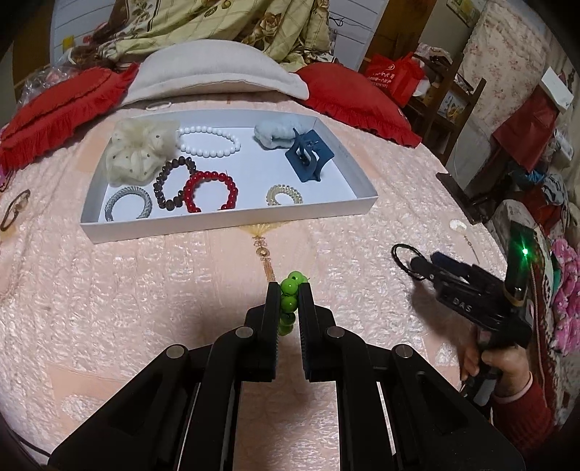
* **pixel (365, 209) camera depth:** 271 millimeters
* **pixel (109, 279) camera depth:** 152 millimeters
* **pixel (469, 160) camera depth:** 1145 millimeters
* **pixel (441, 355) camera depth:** 186 millimeters
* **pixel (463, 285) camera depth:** 164 millimeters
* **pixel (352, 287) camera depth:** 214 millimeters
